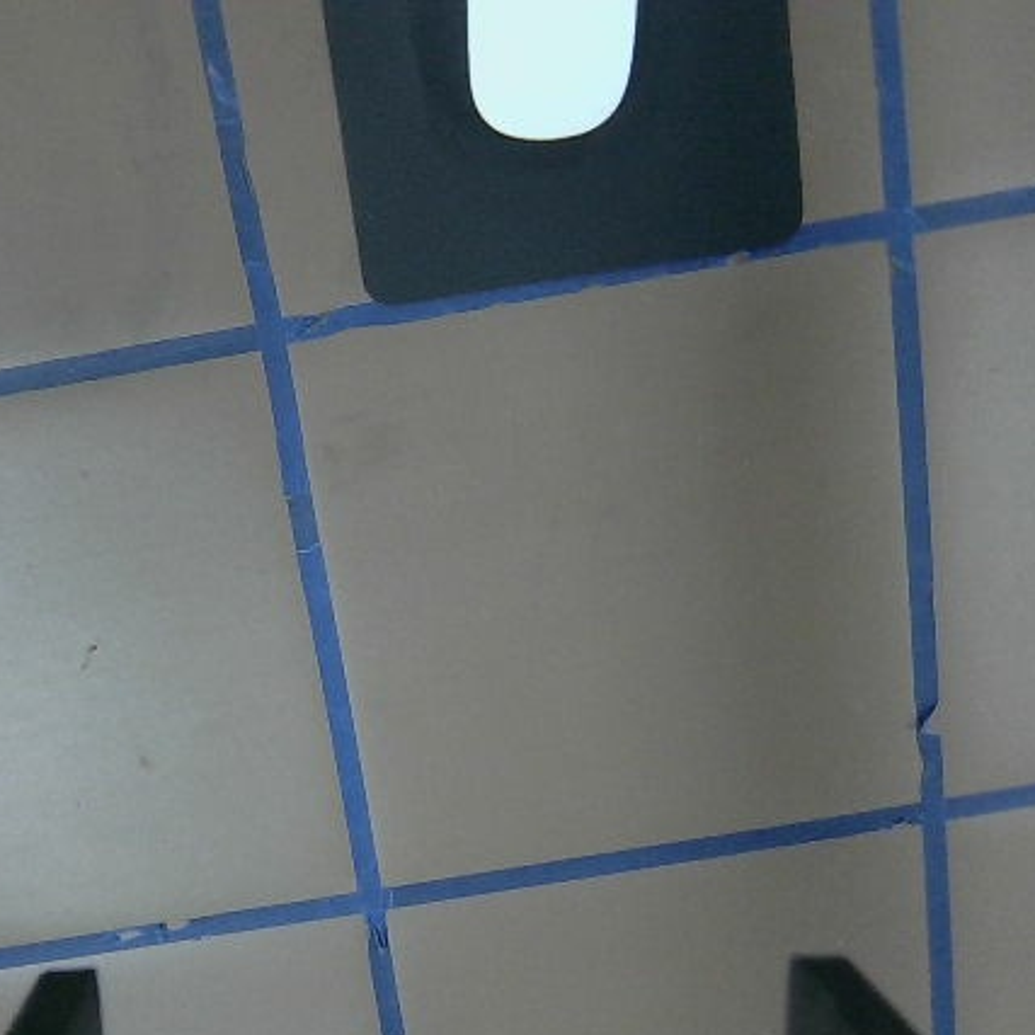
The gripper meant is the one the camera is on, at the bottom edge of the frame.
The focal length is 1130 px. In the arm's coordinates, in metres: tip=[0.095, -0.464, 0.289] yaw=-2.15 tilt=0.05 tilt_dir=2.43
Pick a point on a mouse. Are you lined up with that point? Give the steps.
Mouse: pixel (556, 69)
Spot straight below the gripper: (390, 609)
Offset right in the picture ≈ 0.061 m
Offset up in the picture ≈ 0.196 m
Picture right, in the arm's axes = (cos(yaw), sin(yaw)) = (cos(-2.15), sin(-2.15)) = (-0.547, -0.837)
Picture up, in the arm's axes = (-sin(yaw), cos(yaw)) = (0.837, -0.547)
Move = offset right · picture right + offset up · picture up = 0.061 · (-0.547, -0.837) + 0.196 · (0.837, -0.547) = (0.131, -0.158) m
New position = tip + move = (0.095, -0.464) + (0.131, -0.158) = (0.226, -0.622) m
Distance to move = √(0.131² + (-0.158)²) = 0.205 m
Lined up (within 0.02 m)? 0.205 ≥ 0.02, so no
